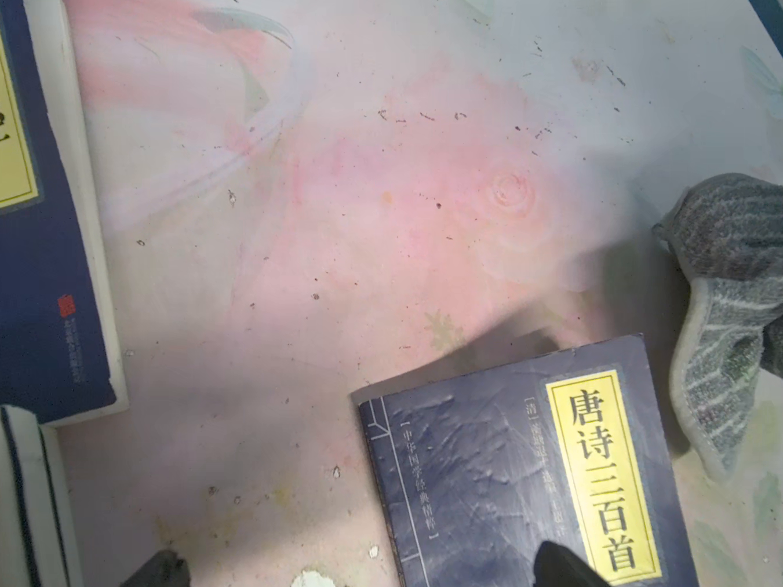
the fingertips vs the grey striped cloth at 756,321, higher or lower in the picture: lower
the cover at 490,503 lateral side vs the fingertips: right
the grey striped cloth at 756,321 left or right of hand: right
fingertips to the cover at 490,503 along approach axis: 5.6 cm
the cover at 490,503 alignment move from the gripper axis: right: 5.6 cm and down: 5.0 cm
